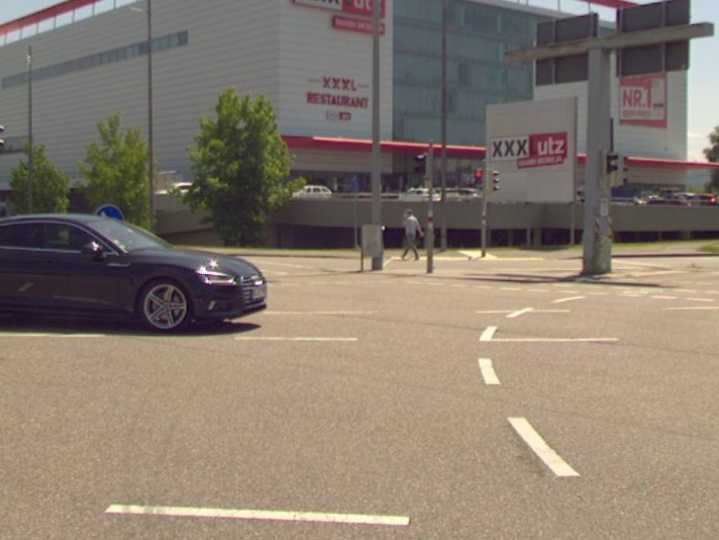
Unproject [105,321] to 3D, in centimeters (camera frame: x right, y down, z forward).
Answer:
(-296, 57, 1168)

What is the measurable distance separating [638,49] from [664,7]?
1.17 m

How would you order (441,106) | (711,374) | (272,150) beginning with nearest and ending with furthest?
(711,374), (441,106), (272,150)

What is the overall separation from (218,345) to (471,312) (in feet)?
18.8

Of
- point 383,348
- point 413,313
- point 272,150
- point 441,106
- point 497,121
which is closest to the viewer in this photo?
point 383,348

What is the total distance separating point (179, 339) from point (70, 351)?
1.45 metres

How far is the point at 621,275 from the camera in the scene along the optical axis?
2666cm

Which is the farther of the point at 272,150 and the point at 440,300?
the point at 272,150

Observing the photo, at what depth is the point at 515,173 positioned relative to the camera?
4377 centimetres

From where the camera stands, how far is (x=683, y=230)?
53716 millimetres

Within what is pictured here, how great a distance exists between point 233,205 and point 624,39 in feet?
91.0

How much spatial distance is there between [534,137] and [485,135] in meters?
2.86

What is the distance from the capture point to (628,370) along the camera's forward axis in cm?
949

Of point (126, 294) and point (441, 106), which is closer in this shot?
point (126, 294)

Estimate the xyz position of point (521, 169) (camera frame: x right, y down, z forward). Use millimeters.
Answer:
(6949, -4222, 43486)

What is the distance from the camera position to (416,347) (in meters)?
11.0

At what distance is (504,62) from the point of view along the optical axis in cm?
2834

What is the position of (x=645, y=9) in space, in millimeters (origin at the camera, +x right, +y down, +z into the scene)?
(7246, -6430, 25556)

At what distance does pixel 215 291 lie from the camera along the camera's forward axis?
12.1m

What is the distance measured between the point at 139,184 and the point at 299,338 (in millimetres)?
50007

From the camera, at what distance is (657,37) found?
24696 millimetres

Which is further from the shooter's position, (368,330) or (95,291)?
(368,330)

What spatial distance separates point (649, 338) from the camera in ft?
39.9
